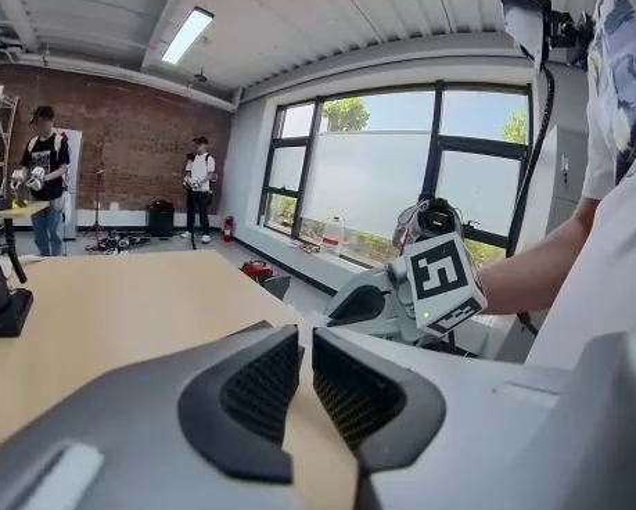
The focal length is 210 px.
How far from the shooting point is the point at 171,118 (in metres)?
2.559

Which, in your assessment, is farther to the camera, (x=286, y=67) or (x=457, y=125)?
(x=286, y=67)

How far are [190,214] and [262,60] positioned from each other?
8.681 ft

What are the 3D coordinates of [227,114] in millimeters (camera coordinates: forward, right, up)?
(3272, -1735, 2702)

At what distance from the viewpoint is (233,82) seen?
8.915 ft

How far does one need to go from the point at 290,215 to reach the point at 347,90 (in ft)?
6.479

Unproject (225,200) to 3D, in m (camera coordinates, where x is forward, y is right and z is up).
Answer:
(3.678, -1.782, 1.029)

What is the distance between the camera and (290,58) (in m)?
2.031

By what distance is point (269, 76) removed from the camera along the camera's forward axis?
253.6 cm

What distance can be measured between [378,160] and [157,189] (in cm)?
348.9

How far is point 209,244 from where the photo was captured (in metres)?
3.121

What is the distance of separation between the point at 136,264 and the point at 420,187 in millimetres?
2287

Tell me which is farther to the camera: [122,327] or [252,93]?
[252,93]

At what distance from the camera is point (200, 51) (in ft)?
5.741

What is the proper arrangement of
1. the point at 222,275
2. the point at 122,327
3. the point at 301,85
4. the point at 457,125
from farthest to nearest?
the point at 301,85, the point at 457,125, the point at 222,275, the point at 122,327

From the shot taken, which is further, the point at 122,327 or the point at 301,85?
the point at 301,85

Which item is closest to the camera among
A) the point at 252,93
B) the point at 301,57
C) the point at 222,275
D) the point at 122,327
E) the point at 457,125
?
the point at 122,327

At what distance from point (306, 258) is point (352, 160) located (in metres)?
1.353

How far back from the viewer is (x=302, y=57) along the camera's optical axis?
197.7cm

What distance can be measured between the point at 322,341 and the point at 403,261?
161 mm

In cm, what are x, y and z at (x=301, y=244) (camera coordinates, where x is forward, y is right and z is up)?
(277.6, -22.1, 13.7)

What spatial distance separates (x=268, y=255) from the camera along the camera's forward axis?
10.016 feet

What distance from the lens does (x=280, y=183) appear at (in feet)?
10.579
